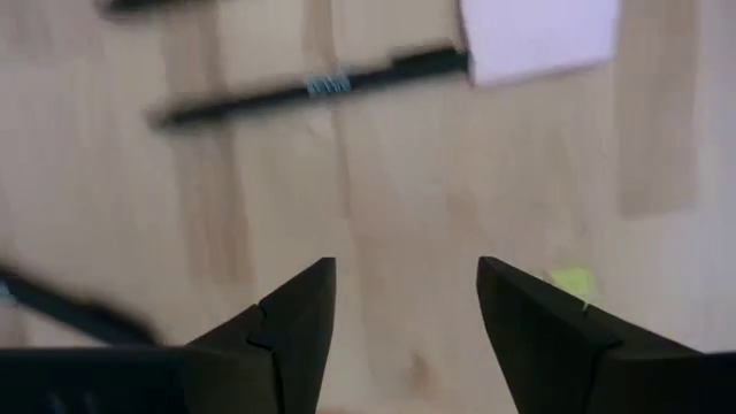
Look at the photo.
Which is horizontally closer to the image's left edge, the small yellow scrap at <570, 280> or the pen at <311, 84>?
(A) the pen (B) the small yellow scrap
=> A
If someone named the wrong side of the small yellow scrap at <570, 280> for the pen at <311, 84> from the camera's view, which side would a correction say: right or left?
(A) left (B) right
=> A
